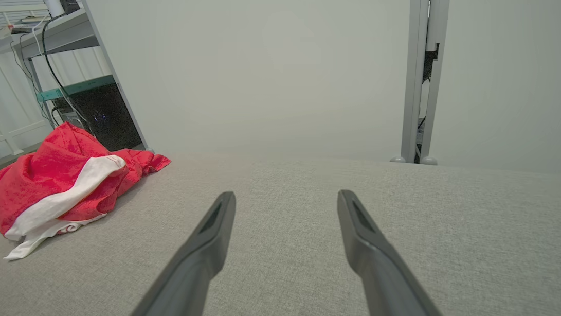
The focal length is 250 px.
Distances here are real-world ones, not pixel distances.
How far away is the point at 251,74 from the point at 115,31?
0.513 metres

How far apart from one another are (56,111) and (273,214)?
156.4 cm

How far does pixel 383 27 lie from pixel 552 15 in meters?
0.291

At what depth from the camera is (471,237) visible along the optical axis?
0.761 ft

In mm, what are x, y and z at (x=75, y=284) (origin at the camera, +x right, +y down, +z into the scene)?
(-211, 131, 258)

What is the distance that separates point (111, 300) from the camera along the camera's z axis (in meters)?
0.233

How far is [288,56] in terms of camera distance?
0.650 metres

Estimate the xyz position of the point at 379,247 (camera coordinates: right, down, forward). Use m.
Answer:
(0.030, 0.027, 0.077)

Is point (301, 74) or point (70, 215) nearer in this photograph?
point (70, 215)

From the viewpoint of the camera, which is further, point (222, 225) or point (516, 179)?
point (516, 179)

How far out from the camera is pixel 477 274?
197mm

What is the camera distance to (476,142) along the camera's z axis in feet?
1.892

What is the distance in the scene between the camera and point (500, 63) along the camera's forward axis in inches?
19.34

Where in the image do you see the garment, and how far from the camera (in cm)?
(47, 176), 35.4 cm

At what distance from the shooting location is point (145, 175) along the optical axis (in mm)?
469

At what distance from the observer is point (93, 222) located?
0.355 metres

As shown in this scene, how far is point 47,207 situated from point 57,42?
110.5 centimetres

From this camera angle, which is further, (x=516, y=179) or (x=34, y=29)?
(x=34, y=29)
